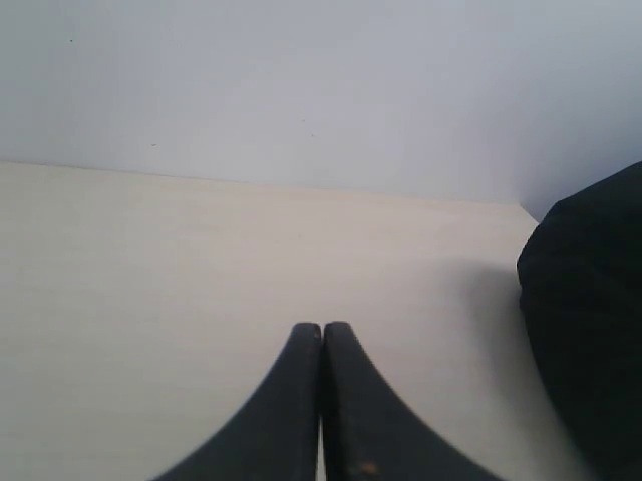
Input: Tell me if the point at 146,206 is farther away than the table at 151,261.
Output: Yep
Input: what's the real distance the point at 521,462 to the table at 151,261
Give it in cm.
Output: About 36.7 cm
Input: Tell me the distance from the viewpoint to the point at 517,283. Give it in cm.
Output: About 55.7 cm
Input: Work out how far the point at 439,165 is from the camera's viewpoint. Give it in cm.
Output: About 70.1 cm
